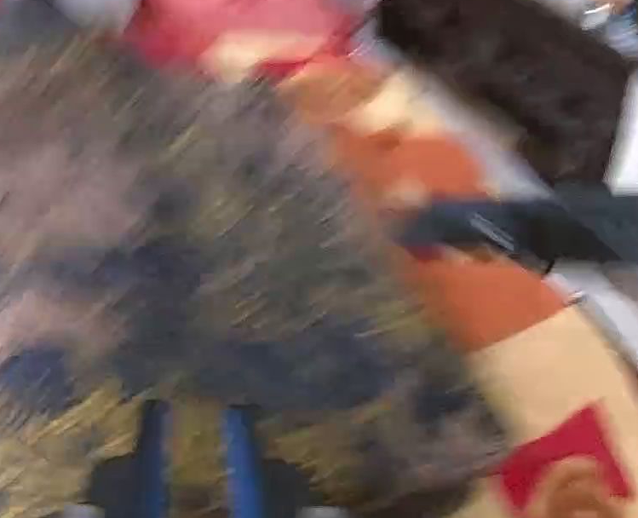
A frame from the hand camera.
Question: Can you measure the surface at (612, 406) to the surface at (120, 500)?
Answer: 43.9cm

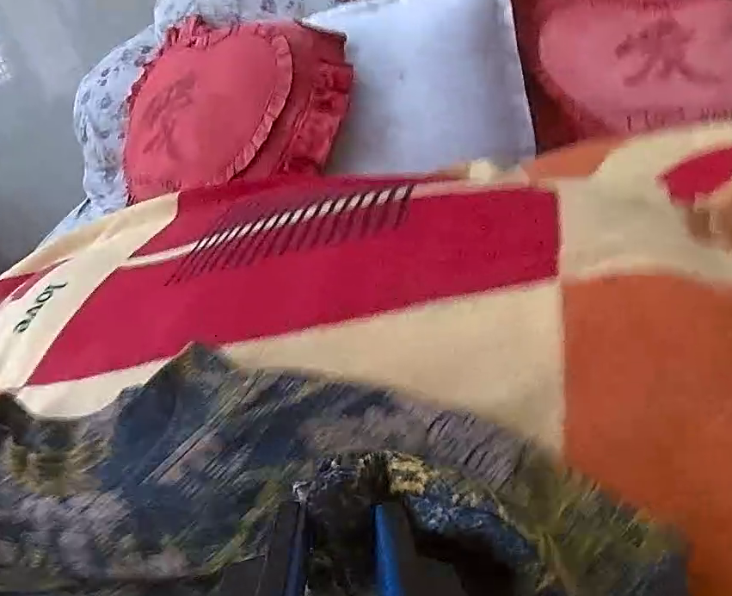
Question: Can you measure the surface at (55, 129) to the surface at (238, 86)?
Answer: 95.2cm

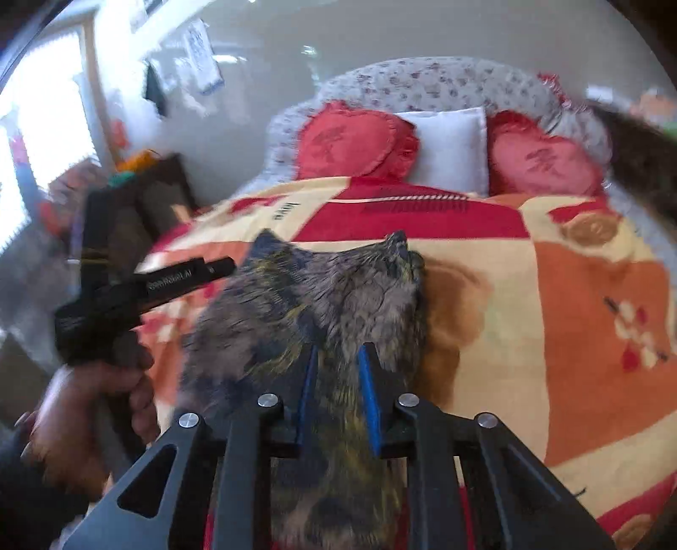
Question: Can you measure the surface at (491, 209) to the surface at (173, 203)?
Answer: 200.9cm

